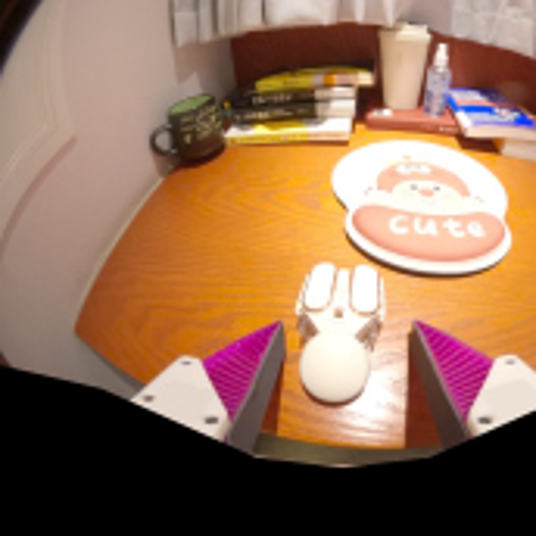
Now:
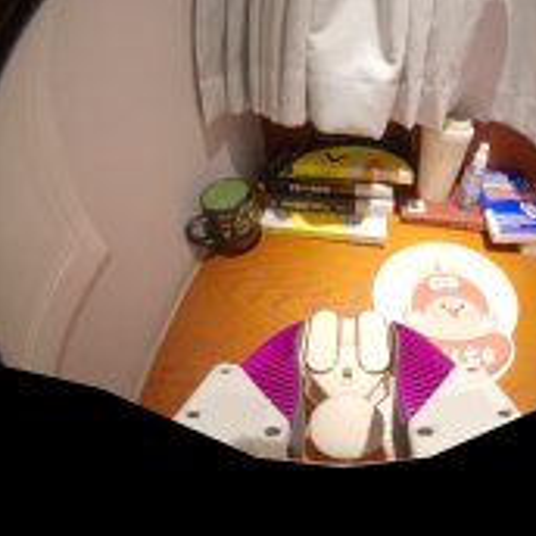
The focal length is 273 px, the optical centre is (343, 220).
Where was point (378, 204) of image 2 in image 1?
[340, 104]
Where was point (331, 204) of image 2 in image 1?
[293, 109]
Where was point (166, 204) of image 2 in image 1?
[134, 110]
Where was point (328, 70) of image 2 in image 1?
out of view
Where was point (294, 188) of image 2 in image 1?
[257, 101]
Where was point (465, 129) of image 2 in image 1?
[421, 32]
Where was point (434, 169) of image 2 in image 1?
[395, 72]
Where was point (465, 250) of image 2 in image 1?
[438, 147]
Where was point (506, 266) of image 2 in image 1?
[486, 161]
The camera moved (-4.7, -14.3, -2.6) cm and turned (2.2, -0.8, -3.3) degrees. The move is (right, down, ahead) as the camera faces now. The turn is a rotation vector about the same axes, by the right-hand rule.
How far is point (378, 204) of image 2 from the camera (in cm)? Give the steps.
Same point in image 1: (340, 104)
Lens distortion: too large to triangulate
Depth by eye ≈ 44.0 cm
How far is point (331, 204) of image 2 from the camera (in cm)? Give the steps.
Same point in image 1: (293, 109)
Lens distortion: too large to triangulate
Depth by eye ≈ 45.1 cm
